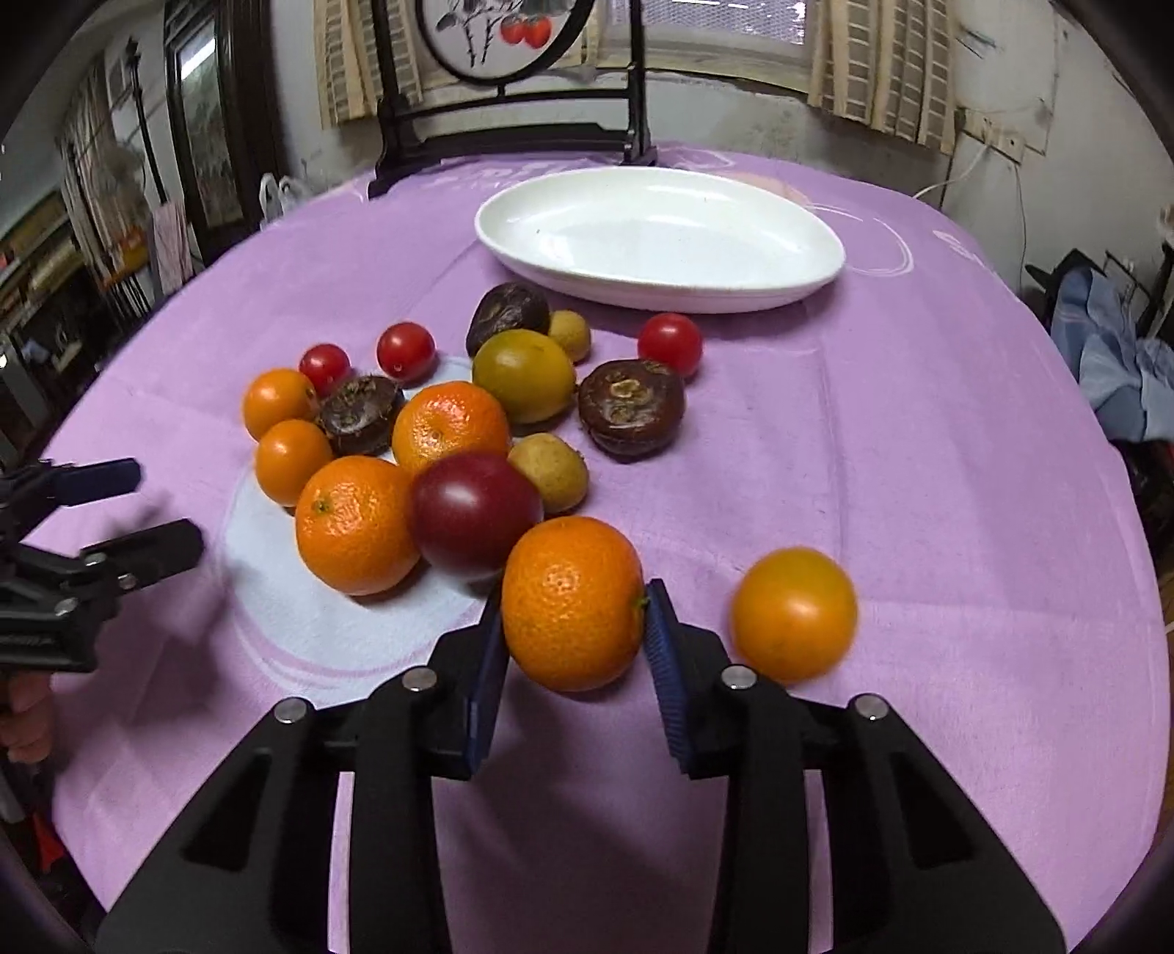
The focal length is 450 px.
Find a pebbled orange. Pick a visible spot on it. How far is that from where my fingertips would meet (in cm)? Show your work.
Where the fingertips would meet: at (585, 604), depth ≈ 12.9 cm
Pebbled orange: at (572, 584), depth ≈ 9.7 cm
Forward = object depth − fingertip depth = 9.7 − 12.9 = -3.2 cm
Right of the fingertips ≈ -0.3 cm
Down from the fingertips ≈ -1.4 cm
Distance = √(forward² + right² + down²) = √((-3.2)² + (-0.3)² + (-1.4)²) = 3.5 cm
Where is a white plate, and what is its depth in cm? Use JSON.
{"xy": [654, 240], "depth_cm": 29.2}
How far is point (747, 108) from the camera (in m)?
0.728
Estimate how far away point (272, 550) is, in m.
0.151
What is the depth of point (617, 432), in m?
0.160
